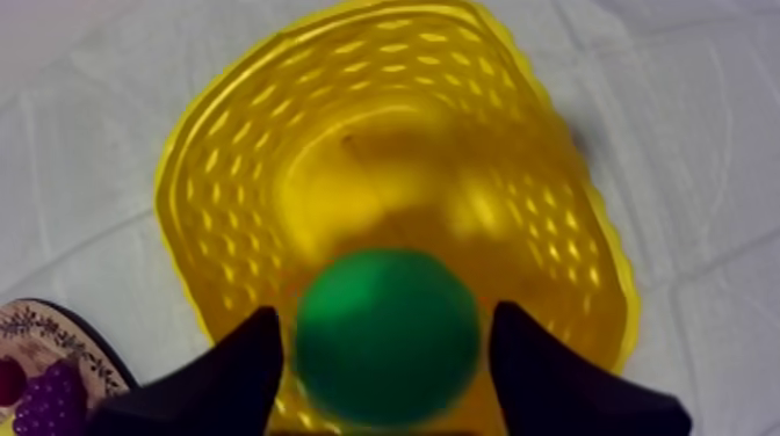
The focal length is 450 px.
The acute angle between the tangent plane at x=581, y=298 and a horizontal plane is 78 degrees.
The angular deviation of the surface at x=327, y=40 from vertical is 4 degrees.
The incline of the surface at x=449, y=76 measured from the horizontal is 74 degrees.
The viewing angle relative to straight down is 8 degrees.
